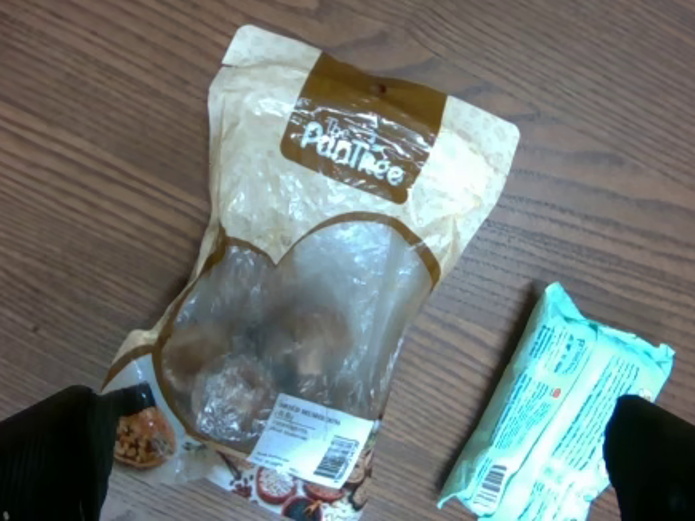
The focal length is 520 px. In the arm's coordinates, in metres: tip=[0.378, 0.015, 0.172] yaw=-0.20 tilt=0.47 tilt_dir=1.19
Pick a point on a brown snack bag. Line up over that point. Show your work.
Brown snack bag: at (361, 162)
Where the gripper would land: (323, 308)
Error right in the picture ≈ 0.017 m
Error up in the picture ≈ 0.070 m
Picture right, in the arm's axes = (cos(yaw), sin(yaw)) = (cos(-0.20), sin(-0.20)) = (0.980, -0.199)
Picture up, in the arm's axes = (-sin(yaw), cos(yaw)) = (0.199, 0.980)
Move = error right × picture right + error up × picture up = 0.017 × (0.980, -0.199) + 0.070 × (0.199, 0.980) = (0.031, 0.065) m
Goal = tip + move = (0.378, 0.015) + (0.031, 0.065) = (0.409, 0.080) m
Distance to move = √(0.031² + 0.065²) = 0.072 m
Lined up before the move (within 0.02 m)? 0.072 ≥ 0.02, so no
